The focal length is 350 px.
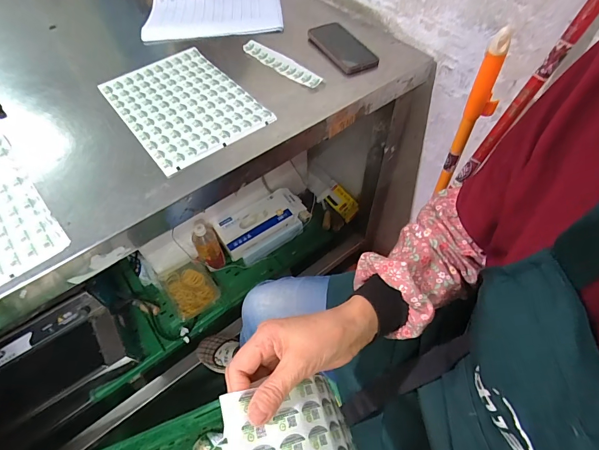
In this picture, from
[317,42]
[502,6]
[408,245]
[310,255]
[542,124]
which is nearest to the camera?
[542,124]

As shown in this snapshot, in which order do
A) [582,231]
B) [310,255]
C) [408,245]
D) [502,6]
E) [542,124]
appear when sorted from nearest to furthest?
[582,231]
[542,124]
[408,245]
[502,6]
[310,255]

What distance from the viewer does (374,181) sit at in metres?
1.003

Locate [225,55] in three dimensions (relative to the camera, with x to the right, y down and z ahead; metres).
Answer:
(-0.146, -0.333, 0.690)

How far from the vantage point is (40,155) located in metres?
0.539

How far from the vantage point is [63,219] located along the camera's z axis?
47.3cm

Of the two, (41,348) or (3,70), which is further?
(41,348)

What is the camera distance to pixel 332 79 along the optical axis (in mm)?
637

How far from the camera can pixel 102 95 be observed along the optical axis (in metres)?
0.633

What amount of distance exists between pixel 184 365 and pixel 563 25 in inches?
41.38

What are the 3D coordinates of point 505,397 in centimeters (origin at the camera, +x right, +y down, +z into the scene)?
(17.2, 14.3, 29.2)

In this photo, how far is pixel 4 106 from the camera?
2.065 feet

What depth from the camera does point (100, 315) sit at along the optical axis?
89.8 centimetres

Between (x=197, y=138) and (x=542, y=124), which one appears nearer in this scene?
(x=542, y=124)

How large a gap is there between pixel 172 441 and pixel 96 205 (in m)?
0.818

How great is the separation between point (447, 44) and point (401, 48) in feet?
0.284

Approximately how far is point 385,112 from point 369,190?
303 millimetres

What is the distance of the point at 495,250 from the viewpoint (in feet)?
0.988

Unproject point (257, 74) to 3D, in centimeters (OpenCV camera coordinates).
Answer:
(-7.9, -28.1, 65.6)

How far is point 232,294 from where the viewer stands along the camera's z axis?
1019mm

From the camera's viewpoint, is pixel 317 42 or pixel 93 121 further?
pixel 317 42

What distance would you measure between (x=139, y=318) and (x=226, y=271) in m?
0.271

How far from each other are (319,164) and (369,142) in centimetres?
33.3
